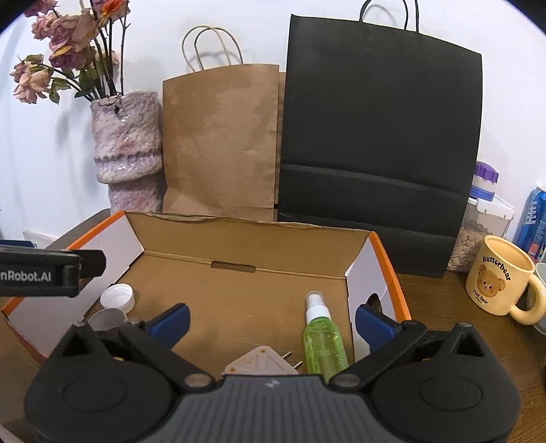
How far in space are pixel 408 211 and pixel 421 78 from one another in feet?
0.57

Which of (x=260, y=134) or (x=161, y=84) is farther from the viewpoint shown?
(x=161, y=84)

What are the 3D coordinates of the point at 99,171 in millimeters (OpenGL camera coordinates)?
(-297, 126, -345)

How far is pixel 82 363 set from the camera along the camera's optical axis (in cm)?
5.1

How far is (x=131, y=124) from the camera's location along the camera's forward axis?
323 millimetres

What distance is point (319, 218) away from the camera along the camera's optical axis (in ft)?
1.07

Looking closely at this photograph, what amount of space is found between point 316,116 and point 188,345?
284mm

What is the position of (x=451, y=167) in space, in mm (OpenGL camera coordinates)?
(222, 98, -249)

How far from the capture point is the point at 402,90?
0.747 ft

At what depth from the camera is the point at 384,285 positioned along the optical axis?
0.679 feet

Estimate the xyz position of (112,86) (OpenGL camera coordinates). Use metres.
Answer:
(-0.267, 0.264, -0.293)

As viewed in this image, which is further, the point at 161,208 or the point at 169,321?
the point at 161,208

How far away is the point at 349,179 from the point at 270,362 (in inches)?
8.97

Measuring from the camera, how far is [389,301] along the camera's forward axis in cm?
18.9

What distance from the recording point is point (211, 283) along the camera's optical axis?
299 mm

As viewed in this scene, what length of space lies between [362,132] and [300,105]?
80 millimetres

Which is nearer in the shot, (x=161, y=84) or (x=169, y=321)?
(x=169, y=321)

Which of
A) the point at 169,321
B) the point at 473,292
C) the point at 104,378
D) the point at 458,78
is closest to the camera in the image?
the point at 104,378

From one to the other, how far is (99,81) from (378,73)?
427 millimetres

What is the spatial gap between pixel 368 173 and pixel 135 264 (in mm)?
332

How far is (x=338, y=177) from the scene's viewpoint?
29.7 centimetres

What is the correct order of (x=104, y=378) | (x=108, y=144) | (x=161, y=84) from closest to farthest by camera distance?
(x=104, y=378)
(x=108, y=144)
(x=161, y=84)

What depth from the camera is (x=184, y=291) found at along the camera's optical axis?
11.15 inches
